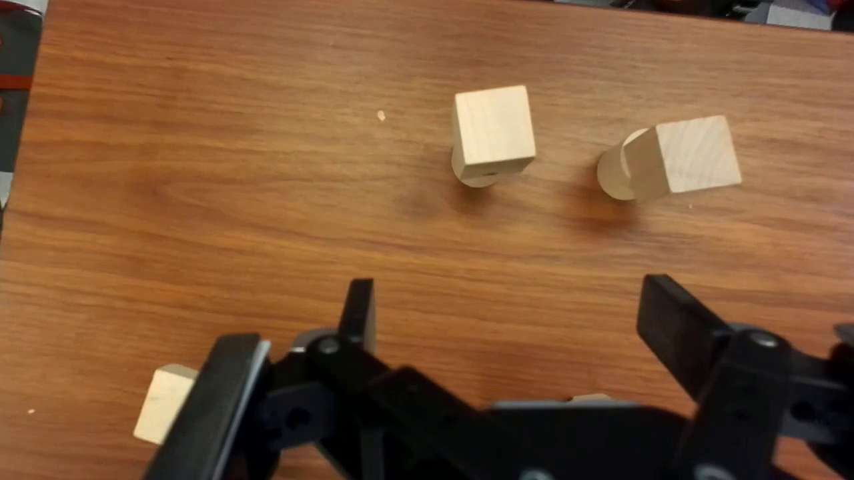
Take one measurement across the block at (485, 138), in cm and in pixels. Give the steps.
Physical size ≈ 3.2 cm
Opposite edges: (455, 142), (533, 132)
Size in pixels = √((533 − 455)² + (142 − 132)²) = 79 px
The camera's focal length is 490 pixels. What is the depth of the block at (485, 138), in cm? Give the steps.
Depth = focal length × physical size / size in pixels = 490 × 3.2 / 79 = 19.8 cm
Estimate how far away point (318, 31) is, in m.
0.268
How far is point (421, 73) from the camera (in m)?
0.266
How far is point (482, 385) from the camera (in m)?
0.254
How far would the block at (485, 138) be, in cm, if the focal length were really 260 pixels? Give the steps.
Depth = focal length × physical size / size in pixels = 260 × 3.2 / 79 = 10.5 cm
